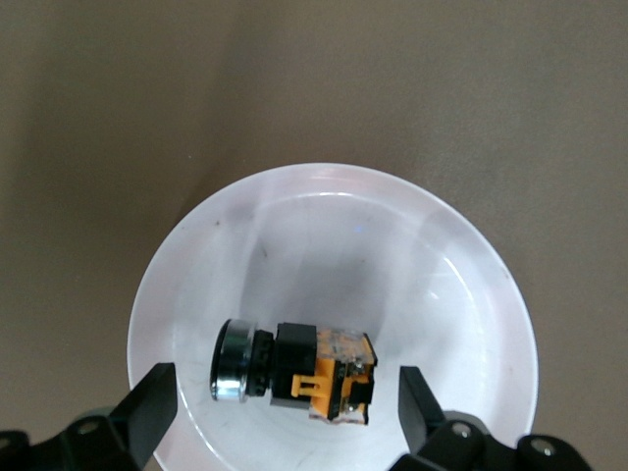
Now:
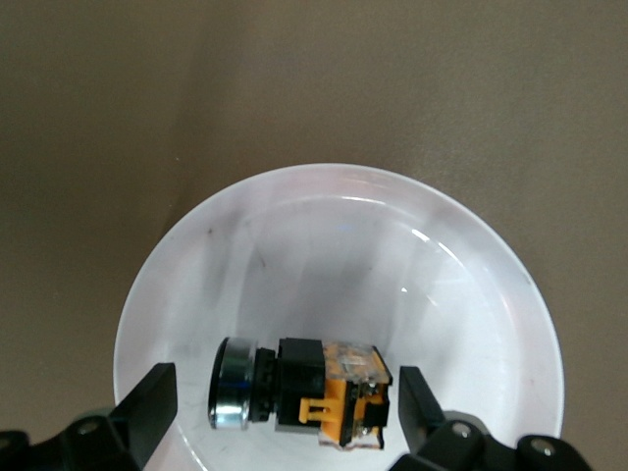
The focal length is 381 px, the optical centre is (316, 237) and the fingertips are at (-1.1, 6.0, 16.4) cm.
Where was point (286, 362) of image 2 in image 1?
[281, 343]
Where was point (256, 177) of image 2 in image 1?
[260, 174]
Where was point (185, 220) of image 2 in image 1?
[195, 212]
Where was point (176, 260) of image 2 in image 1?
[185, 249]
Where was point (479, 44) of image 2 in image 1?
[484, 46]
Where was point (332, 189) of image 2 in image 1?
[330, 188]
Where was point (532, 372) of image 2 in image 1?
[511, 361]
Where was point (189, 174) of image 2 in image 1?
[201, 170]
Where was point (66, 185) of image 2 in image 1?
[90, 180]
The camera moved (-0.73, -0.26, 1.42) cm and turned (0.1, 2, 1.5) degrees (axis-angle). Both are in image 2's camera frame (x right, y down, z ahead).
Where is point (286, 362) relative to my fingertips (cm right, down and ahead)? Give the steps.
Same point in image 1: (281, 343)
Lens distortion: small
Corrected for the turn = (281, 343) rotated by (-0.1, -2, -1.5) degrees = (270, 345)
Disparity in y = 345 − 362 = -17 px
Pixels from centre = 345 − 237 = 108 px
Depth = (focal length × move down − pixels from centre × move ahead) / disparity = (381 × (-0.26) − 108 × 1.42) / (-17) = (-99.06 − 153.36) / (-17) = -252.42 / (-17) = 14.8 cm
Right of the camera = (x − centre x) × depth / focal length = (286 − 316) × 14.8 / 381 = -1.2 cm
Down from the camera = (y − centre y) × depth / focal length = (362 − 237) × 14.8 / 381 = 4.9 cm
Offset = (right, down, depth) − fingertips = (-1.2, 4.9, 14.8) − (-1.1, 6.0, 16.4) = (-0.1, -1.1, -1.6) cm
Between the fingers? maybe
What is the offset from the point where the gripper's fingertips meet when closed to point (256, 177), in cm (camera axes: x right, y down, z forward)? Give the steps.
Same point in image 1: (260, 174)
Lens distortion: small
Corrected for the turn = (260, 174) rotated by (-0.1, -2, -1.5) degrees = (245, 176)
Disparity in x = 245 − 256 = -11 px
Pixels from centre = 245 − 316 = -71 px
Depth = (focal length × move right − pixels from centre × move ahead) / disparity = (381 × (-0.73) − (-71) × 1.42) / (-11) = (-278.13 − (-100.82)) / (-11) = -177.31 / (-11) = 16.1 cm
Right of the camera = (x − centre x) × depth / focal length = (256 − 316) × 16.1 / 381 = -2.5 cm
Down from the camera = (y − centre y) × depth / focal length = (177 − 237) × 16.1 / 381 = -2.5 cm
Offset = (right, down, depth) − fingertips = (-2.5, -2.5, 16.1) − (-1.1, 6.0, 16.4) = (-1.4, -8.5, -0.3) cm
Between the fingers? no
